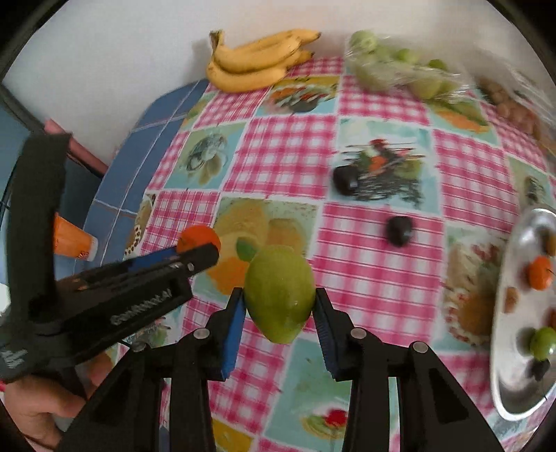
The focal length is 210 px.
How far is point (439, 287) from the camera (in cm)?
14.5
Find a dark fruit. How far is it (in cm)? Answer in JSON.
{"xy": [398, 226], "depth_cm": 15.5}
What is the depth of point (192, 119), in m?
0.339
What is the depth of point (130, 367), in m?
0.053
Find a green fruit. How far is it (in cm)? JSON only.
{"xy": [278, 289], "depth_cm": 10.1}
